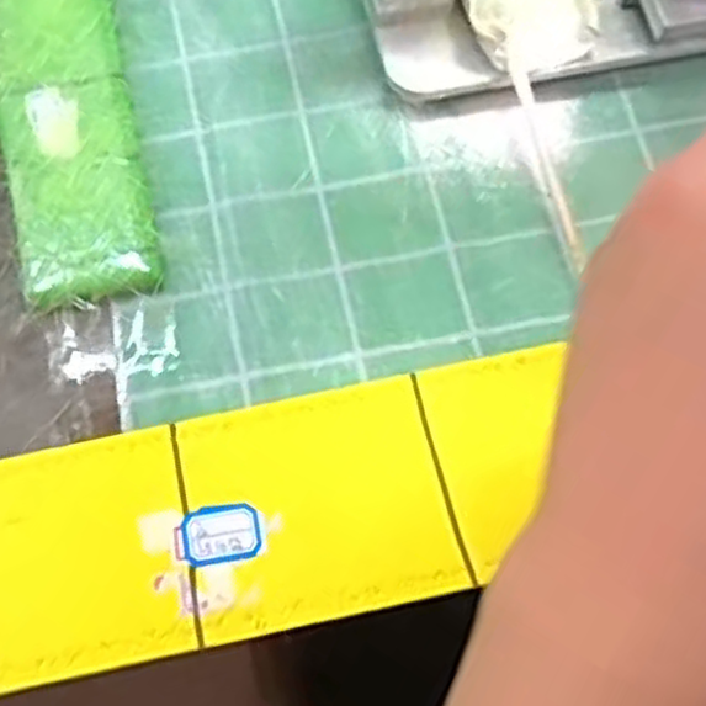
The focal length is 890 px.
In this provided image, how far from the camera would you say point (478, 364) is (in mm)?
355

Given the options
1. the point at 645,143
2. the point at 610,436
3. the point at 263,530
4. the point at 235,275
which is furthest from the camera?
the point at 645,143

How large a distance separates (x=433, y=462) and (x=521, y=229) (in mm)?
111

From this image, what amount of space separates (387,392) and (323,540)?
61 mm

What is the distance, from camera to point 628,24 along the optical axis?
39.7 centimetres

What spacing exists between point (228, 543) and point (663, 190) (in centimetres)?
20.6

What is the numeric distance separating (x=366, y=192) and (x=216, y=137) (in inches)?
2.82

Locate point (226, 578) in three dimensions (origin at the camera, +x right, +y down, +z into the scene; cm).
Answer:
(-4.6, 8.1, 32.4)

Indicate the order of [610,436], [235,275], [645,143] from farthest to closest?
[645,143]
[235,275]
[610,436]

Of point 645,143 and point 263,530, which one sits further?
point 645,143

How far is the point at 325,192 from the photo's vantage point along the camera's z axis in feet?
1.26

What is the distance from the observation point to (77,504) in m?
0.33

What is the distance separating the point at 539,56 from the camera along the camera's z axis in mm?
379

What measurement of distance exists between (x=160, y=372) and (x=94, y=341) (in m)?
0.03

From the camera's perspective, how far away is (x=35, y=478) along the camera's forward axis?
32.7cm

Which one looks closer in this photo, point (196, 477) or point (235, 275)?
point (196, 477)

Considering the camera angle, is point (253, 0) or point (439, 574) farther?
point (253, 0)

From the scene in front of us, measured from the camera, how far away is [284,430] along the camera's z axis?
34.2cm

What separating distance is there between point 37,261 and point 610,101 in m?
0.26

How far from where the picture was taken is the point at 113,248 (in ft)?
1.17

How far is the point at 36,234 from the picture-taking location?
1.160 feet

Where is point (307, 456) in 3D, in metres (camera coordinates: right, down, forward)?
(-0.018, 0.039, 0.341)

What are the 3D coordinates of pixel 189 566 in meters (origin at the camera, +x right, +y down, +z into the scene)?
(-0.060, 0.077, 0.325)
